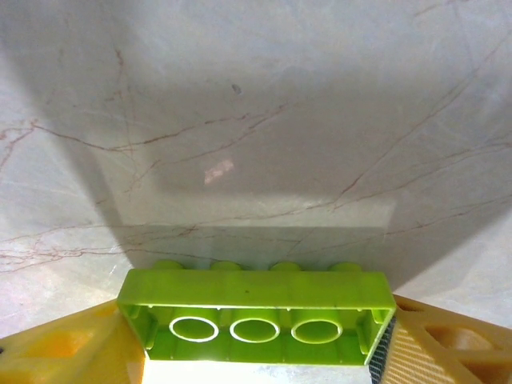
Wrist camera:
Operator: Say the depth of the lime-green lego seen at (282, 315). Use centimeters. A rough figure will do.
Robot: 8cm
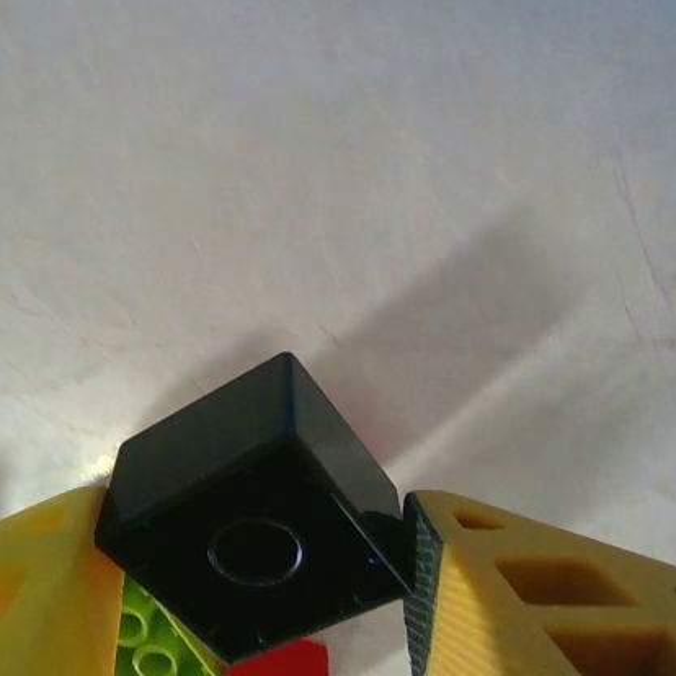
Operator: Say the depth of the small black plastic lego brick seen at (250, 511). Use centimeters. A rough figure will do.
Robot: 8cm
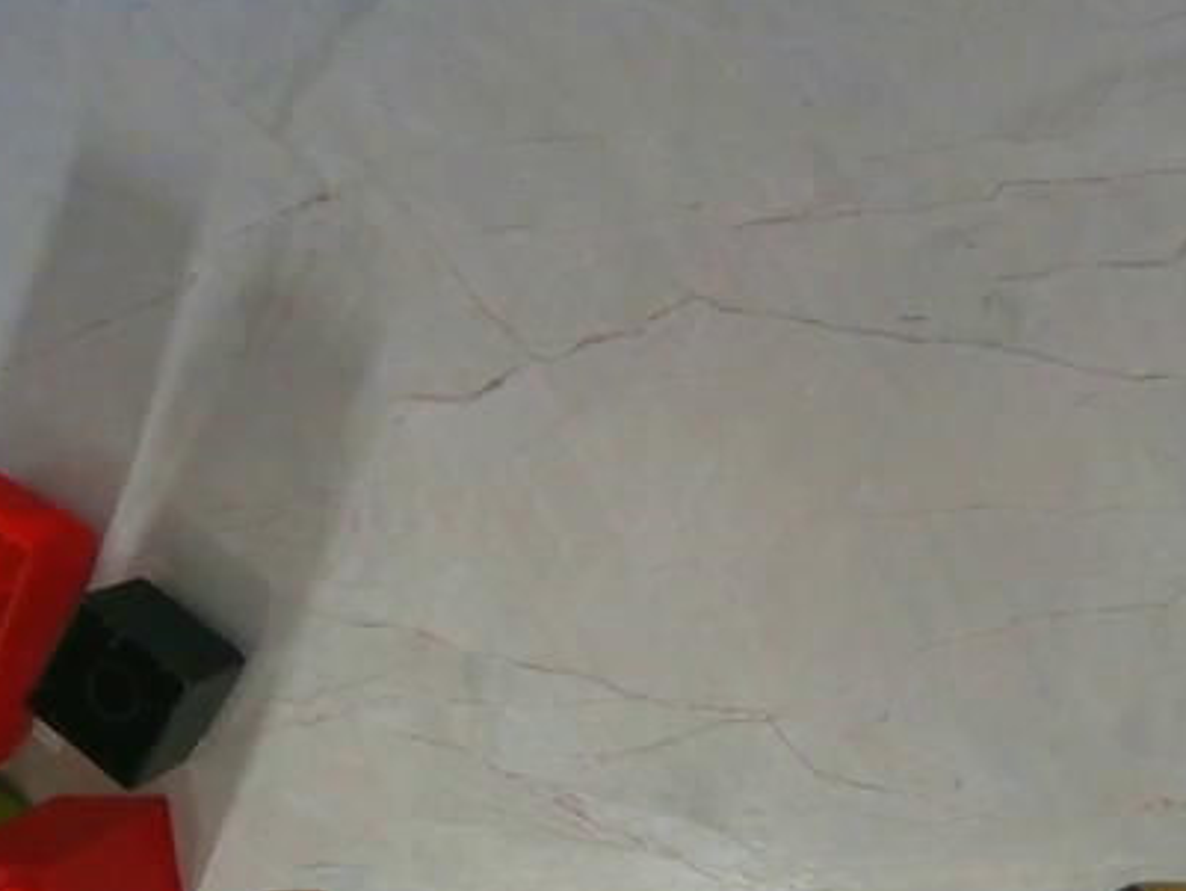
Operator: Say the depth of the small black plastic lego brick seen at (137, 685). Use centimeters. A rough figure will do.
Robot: 24cm
